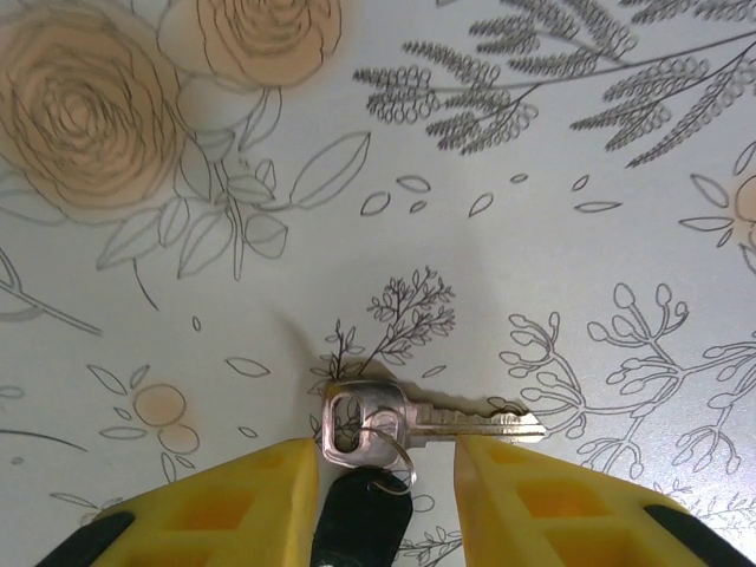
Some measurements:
Would you say the silver key at (437, 417) is left or right of the gripper? Reply in plain English. The answer is right.
Question for the scene: gripper goes 3 centimeters ahead in its facing direction — is the silver key at (437, 417) still beyond it? (Y/N) N
